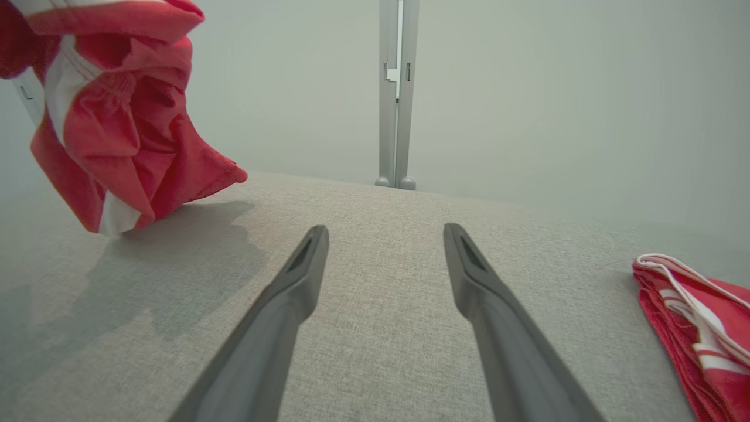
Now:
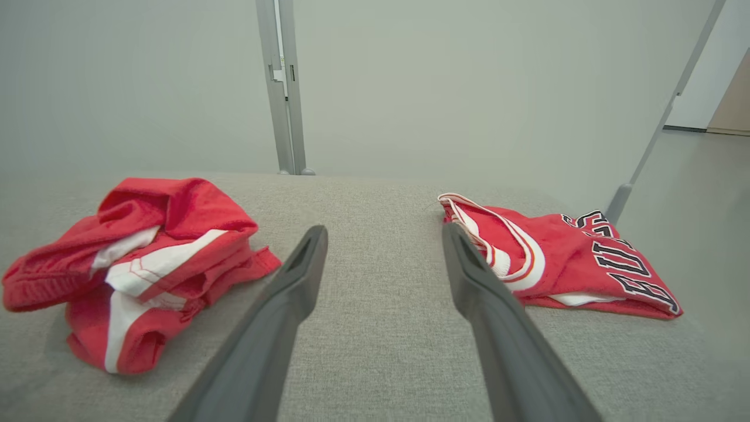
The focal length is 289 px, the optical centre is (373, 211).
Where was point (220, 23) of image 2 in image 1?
[338, 18]
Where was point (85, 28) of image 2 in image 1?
[213, 25]
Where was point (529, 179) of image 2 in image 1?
[694, 219]
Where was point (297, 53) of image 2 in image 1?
[416, 51]
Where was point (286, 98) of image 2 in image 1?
[397, 100]
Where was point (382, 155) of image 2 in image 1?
[498, 170]
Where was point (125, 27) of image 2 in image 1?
[248, 24]
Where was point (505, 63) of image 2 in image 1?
[686, 67]
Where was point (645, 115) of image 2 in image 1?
out of view
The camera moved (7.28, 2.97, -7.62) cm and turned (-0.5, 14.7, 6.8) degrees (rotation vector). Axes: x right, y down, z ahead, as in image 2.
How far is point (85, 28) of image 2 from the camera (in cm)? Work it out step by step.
In image 1: (213, 25)
Lens distortion: too large to triangulate
Depth ≈ 61.5 cm
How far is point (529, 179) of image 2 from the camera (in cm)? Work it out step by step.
In image 1: (694, 219)
Lens distortion: too large to triangulate
Depth ≈ 82.8 cm
